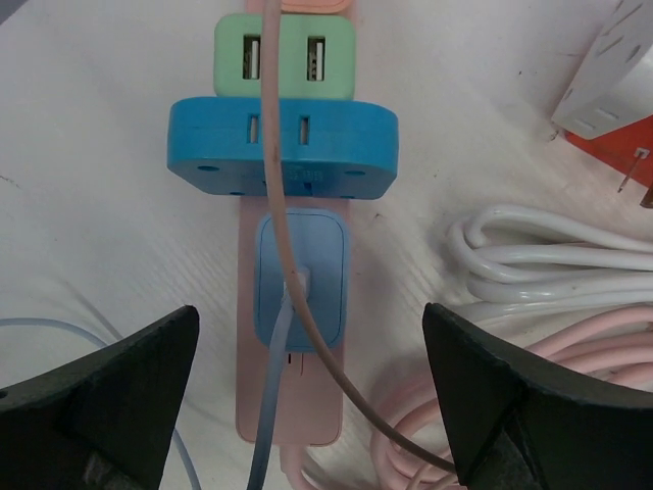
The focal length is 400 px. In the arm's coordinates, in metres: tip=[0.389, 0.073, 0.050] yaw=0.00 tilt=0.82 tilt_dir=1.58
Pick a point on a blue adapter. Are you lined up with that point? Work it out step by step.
Blue adapter: pixel (287, 146)
Spot straight below the gripper: (311, 313)
Error right in the picture ≈ -0.005 m
Error up in the picture ≈ 0.051 m
Picture right, in the arm's axes = (cos(yaw), sin(yaw)) = (cos(0.00), sin(0.00)) = (1.000, 0.000)
Picture up, in the arm's axes = (-sin(yaw), cos(yaw)) = (0.000, 1.000)
Move = error right × picture right + error up × picture up = -0.005 × (1.000, 0.000) + 0.051 × (0.000, 1.000) = (-0.005, 0.051) m
Target = tip + move = (0.389, 0.073) + (-0.005, 0.051) = (0.384, 0.124) m
Length of the move = √((-0.005)² + 0.051²) = 0.051 m
Lined up (within 0.02 m)? 0.051 ≥ 0.02, so no
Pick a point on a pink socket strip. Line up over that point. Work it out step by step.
Pink socket strip: pixel (292, 407)
Spot straight below the gripper: (311, 313)
Error right in the picture ≈ -0.009 m
Error up in the picture ≈ -0.041 m
Picture right, in the arm's axes = (cos(yaw), sin(yaw)) = (cos(0.00), sin(0.00)) = (1.000, 0.000)
Picture up, in the arm's axes = (-sin(yaw), cos(yaw)) = (0.000, 1.000)
Move = error right × picture right + error up × picture up = -0.009 × (1.000, 0.000) + (-0.041) × (0.000, 1.000) = (-0.009, -0.041) m
Target = tip + move = (0.389, 0.073) + (-0.009, -0.041) = (0.380, 0.032) m
Length of the move = √((-0.009)² + (-0.041)²) = 0.042 m
Lined up before moving (within 0.02 m)? 0.042 ≥ 0.02, so no
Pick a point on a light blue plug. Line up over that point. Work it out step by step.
Light blue plug: pixel (316, 259)
Spot straight below the gripper: (311, 313)
Error right in the picture ≈ 0.003 m
Error up in the picture ≈ 0.021 m
Picture right, in the arm's axes = (cos(yaw), sin(yaw)) = (cos(0.00), sin(0.00)) = (1.000, 0.000)
Picture up, in the arm's axes = (-sin(yaw), cos(yaw)) = (0.000, 1.000)
Move = error right × picture right + error up × picture up = 0.003 × (1.000, 0.000) + 0.021 × (0.000, 1.000) = (0.003, 0.021) m
Target = tip + move = (0.389, 0.073) + (0.003, 0.021) = (0.392, 0.094) m
Length of the move = √(0.003² + 0.021²) = 0.021 m
Lined up before moving (within 0.02 m)? 0.021 ≥ 0.02, so no
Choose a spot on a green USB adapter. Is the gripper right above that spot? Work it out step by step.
Green USB adapter: pixel (283, 56)
Spot straight below the gripper: (311, 313)
Error right in the picture ≈ -0.007 m
Error up in the picture ≈ 0.078 m
Picture right, in the arm's axes = (cos(yaw), sin(yaw)) = (cos(0.00), sin(0.00)) = (1.000, 0.000)
Picture up, in the arm's axes = (-sin(yaw), cos(yaw)) = (0.000, 1.000)
Move = error right × picture right + error up × picture up = -0.007 × (1.000, 0.000) + 0.078 × (0.000, 1.000) = (-0.007, 0.078) m
Target = tip + move = (0.389, 0.073) + (-0.007, 0.078) = (0.382, 0.151) m
Length of the move = √((-0.007)² + 0.078²) = 0.078 m
Lined up (within 0.02 m)? 0.078 ≥ 0.02, so no
